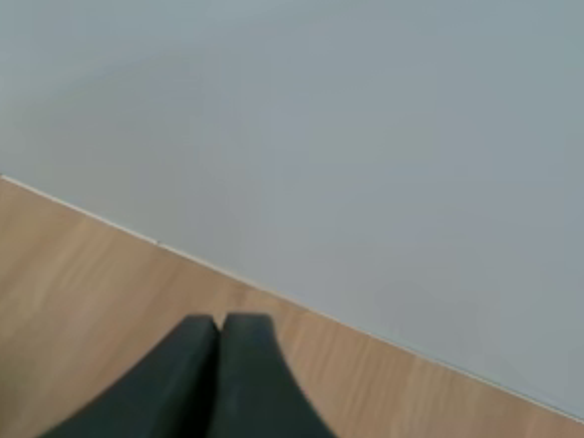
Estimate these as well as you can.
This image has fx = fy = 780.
depth order the spot at pixel (311, 299) vs the spot at pixel (449, 10) - farther	the spot at pixel (311, 299)
farther from viewpoint the spot at pixel (391, 118) vs the spot at pixel (168, 309)	the spot at pixel (168, 309)
depth to the spot at pixel (252, 289)	56.7 cm
